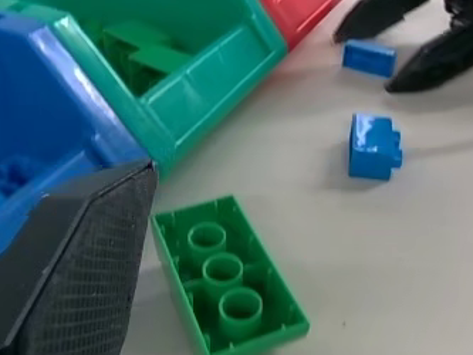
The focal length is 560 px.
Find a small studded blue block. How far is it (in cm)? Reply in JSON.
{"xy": [374, 146], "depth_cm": 24.6}
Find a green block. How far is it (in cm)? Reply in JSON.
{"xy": [239, 310], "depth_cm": 16.4}
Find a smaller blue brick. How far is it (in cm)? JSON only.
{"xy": [361, 56], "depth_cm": 32.9}
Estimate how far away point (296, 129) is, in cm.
28.0
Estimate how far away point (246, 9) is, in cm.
27.8
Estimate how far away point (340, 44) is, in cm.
36.6
